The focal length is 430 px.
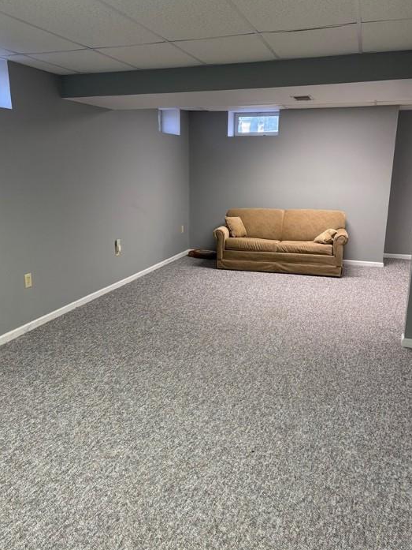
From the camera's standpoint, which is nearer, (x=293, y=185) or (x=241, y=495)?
(x=241, y=495)

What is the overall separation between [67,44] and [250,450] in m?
2.67

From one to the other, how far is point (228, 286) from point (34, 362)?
8.44ft

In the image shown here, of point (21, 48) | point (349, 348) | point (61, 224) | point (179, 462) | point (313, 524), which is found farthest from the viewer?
point (61, 224)

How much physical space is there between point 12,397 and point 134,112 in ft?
11.8

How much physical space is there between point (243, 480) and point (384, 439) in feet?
2.72

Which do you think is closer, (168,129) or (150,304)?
(150,304)

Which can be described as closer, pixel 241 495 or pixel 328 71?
pixel 241 495

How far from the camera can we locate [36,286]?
3.81 m

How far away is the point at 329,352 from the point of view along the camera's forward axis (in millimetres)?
3346

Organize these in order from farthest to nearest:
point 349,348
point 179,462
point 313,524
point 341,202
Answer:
point 341,202
point 349,348
point 179,462
point 313,524

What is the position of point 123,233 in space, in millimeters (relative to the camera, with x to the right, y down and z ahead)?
(-992, -501, 5090)

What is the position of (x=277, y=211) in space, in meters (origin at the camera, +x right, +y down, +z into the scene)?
(1.05, -0.94, 6.28)

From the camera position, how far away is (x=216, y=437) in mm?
2307

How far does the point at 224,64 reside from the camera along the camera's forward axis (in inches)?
129

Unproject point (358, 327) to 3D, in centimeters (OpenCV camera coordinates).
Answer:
(136, 47, 384)

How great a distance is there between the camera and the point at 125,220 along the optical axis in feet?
16.8

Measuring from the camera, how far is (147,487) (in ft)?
6.42

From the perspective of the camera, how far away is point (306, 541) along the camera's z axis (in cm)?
168

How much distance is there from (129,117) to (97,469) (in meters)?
4.03

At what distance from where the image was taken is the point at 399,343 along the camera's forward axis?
3494mm

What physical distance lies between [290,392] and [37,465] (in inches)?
60.4

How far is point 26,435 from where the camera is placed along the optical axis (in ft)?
7.57
